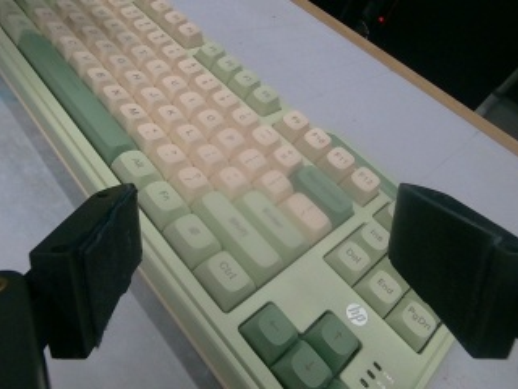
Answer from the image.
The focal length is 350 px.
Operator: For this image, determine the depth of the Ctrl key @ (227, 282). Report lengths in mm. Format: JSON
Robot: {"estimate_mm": 145}
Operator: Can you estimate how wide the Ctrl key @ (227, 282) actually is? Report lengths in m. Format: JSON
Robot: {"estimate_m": 0.017}
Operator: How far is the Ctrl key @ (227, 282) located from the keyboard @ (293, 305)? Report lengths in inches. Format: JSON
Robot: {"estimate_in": 1.2}
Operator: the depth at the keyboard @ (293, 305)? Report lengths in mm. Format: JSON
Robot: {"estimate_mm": 153}
